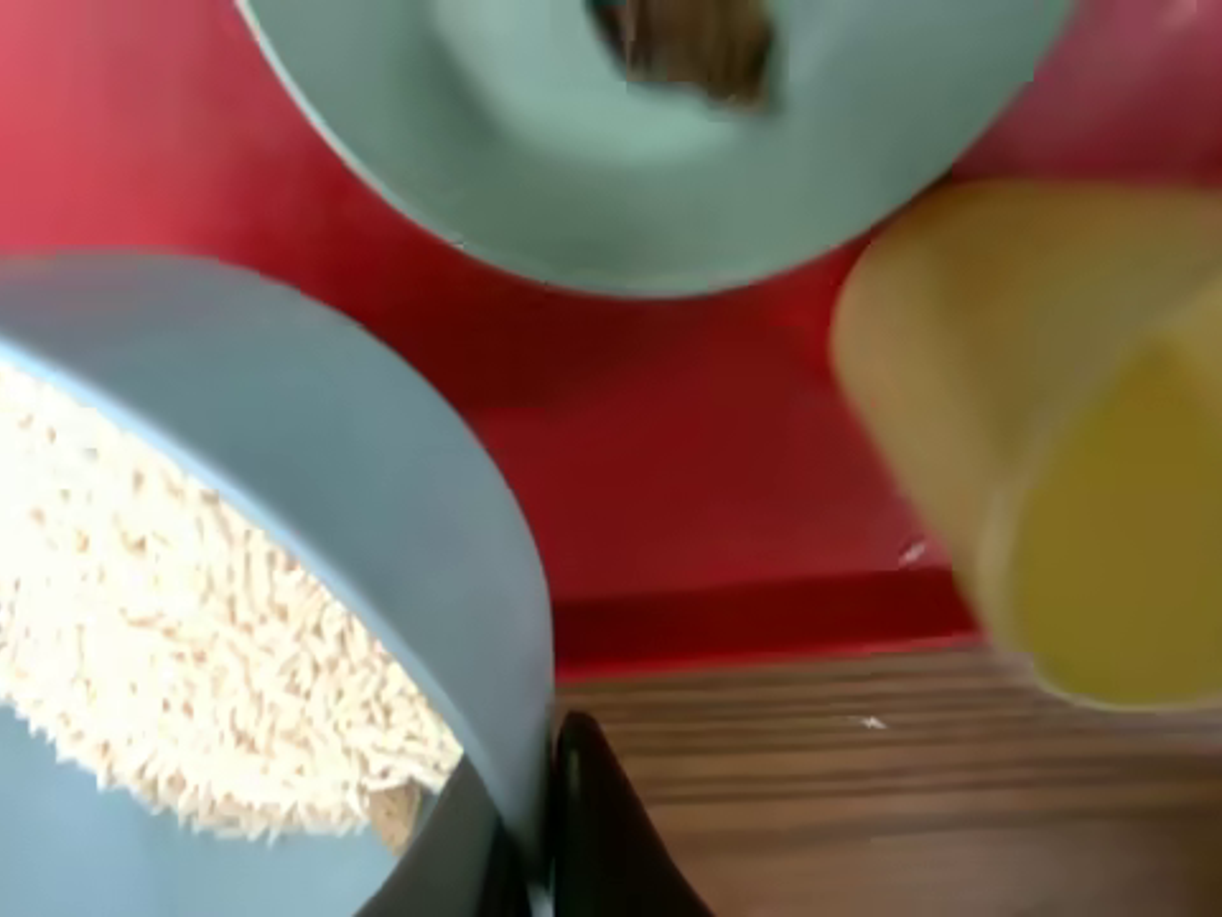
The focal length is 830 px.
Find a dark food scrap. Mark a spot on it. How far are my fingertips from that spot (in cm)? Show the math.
Where the fingertips would meet: pixel (537, 754), depth ~ 9.5 cm
Dark food scrap: pixel (693, 42), depth ~ 13.8 cm
Ahead = object depth - fingertip depth = 13.8 - 9.5 = 4.3 cm
Right of the fingertips ~ 2.6 cm
Down from the fingertips ~ -10.4 cm
Distance = sqrt(ahead**2 + right**2 + down**2) = sqrt(4.3**2 + 2.6**2 + (-10.4)**2) = 11.6 cm
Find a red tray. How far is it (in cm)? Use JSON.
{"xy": [11, 126], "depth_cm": 15.0}
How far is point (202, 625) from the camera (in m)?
0.125
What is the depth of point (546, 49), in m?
0.149
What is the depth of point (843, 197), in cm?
13.8
